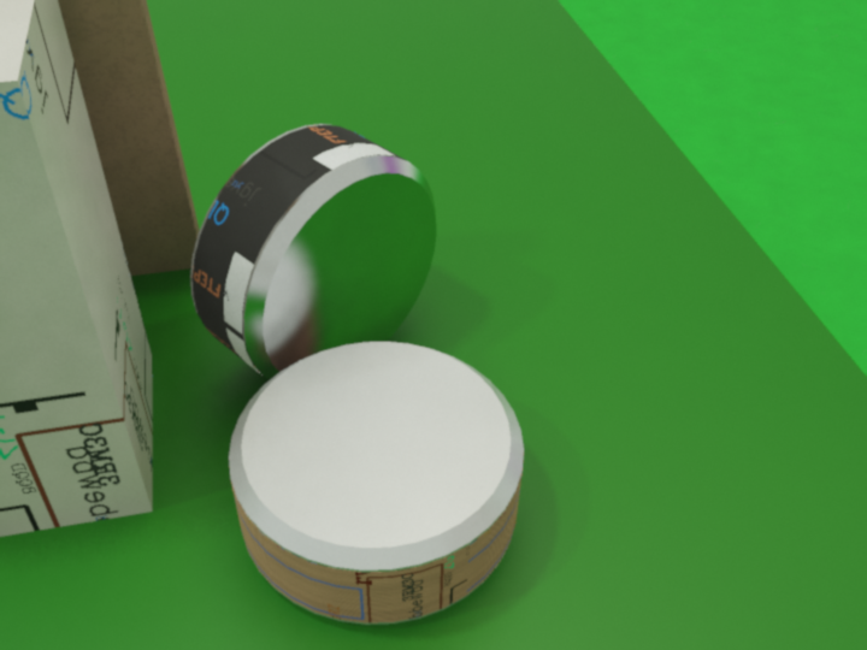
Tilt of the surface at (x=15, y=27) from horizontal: 0°
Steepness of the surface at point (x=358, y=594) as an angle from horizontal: 90°
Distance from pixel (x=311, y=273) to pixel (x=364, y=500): 7.5 centimetres
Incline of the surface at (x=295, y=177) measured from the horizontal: 14°
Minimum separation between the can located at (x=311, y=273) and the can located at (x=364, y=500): 0.5 centimetres
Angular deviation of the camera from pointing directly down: 47°
